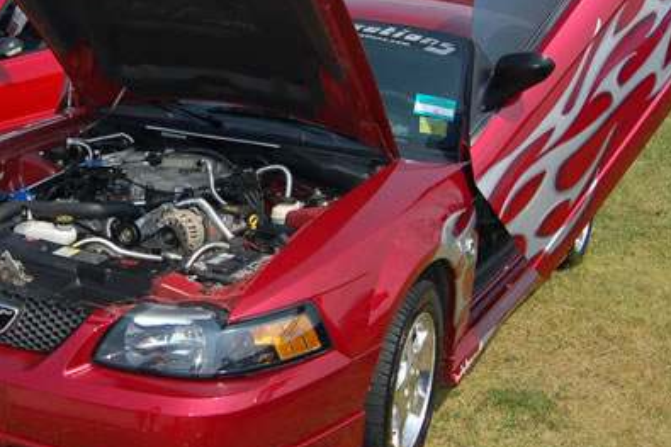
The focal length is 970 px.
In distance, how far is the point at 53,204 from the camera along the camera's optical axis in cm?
335

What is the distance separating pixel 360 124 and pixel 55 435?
1.60 metres

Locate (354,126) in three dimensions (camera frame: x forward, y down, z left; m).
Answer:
(3.59, -0.36, -0.07)

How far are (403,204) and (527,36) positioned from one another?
1060 millimetres

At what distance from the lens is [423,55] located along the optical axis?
4.05 meters

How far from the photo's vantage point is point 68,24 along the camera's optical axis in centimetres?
396

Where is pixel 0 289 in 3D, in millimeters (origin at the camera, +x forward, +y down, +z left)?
(2760, 197, 978)

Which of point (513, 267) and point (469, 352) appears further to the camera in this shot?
point (513, 267)

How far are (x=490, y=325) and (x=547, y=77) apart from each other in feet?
3.21

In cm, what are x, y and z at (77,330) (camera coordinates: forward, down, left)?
(265, 30, 72)

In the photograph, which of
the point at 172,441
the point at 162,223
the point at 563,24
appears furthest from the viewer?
the point at 563,24

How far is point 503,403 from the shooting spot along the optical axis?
3.97 m

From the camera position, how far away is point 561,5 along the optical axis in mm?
3924

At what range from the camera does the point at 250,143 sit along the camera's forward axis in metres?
3.82

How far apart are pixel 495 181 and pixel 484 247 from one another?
0.63 m

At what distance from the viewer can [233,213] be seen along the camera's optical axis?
343 centimetres

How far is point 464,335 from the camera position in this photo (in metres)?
3.72

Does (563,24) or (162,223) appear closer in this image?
(162,223)

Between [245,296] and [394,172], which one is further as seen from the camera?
[394,172]

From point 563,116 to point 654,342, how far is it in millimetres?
1350

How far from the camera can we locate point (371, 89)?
3315 mm

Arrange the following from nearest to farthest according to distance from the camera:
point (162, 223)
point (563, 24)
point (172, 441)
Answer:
point (172, 441)
point (162, 223)
point (563, 24)

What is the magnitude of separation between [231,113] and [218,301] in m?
1.52
